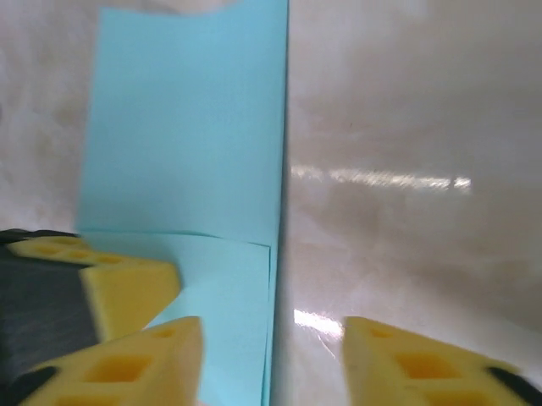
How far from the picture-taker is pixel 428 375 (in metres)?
0.072

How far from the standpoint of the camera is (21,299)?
4.25 inches

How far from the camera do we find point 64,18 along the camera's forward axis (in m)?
0.208

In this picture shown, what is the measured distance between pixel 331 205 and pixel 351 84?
4.4 cm

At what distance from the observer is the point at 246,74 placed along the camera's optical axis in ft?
0.455

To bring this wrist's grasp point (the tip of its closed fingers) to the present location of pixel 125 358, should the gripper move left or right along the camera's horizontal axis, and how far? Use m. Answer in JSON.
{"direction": "left", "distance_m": 0.032}

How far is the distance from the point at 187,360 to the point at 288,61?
108 millimetres

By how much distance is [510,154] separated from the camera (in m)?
0.094

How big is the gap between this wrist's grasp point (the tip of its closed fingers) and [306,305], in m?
0.045

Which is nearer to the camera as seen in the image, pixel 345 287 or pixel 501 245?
pixel 501 245

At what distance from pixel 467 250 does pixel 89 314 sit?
125mm

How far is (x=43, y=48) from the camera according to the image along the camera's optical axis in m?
0.226

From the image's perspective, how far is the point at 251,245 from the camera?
146mm

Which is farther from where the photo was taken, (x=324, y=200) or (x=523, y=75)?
(x=324, y=200)

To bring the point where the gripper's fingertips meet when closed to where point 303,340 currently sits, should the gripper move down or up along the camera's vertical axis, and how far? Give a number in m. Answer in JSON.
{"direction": "down", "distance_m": 0.020}

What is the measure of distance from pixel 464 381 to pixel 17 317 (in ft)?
0.420

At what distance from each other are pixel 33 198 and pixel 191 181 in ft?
0.589

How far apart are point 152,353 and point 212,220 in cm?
9.1

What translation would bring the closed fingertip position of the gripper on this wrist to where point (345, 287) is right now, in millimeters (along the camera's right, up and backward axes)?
(27, 5, -32)

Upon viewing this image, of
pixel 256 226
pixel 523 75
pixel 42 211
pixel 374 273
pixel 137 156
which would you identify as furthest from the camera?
pixel 42 211

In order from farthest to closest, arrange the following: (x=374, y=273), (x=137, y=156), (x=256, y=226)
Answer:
(x=137, y=156), (x=256, y=226), (x=374, y=273)

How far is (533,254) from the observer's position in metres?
0.093

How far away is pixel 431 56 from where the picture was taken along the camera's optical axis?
10.2cm

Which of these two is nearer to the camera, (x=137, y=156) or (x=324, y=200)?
(x=324, y=200)

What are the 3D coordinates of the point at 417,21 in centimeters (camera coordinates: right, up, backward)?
(4.6, 5.8, -10.3)

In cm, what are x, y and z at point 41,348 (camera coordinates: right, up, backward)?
(-7.7, -4.8, -11.1)

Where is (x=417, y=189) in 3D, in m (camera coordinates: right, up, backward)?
(0.048, 0.006, -0.108)
